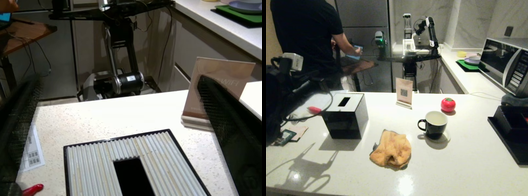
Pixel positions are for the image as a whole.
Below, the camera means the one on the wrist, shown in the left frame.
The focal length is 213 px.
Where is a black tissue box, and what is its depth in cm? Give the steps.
Location: (135, 167)
Opposite edges: (64, 165), (191, 165)
Size in pixels = 191 - 64 = 127 px
Real size ≈ 13.2 cm
Distance = focal length × real size / size in pixels = 213 × 13.2 / 127 = 22.1 cm
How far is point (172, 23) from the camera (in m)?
1.47
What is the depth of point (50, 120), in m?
0.48
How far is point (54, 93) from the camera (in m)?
1.95
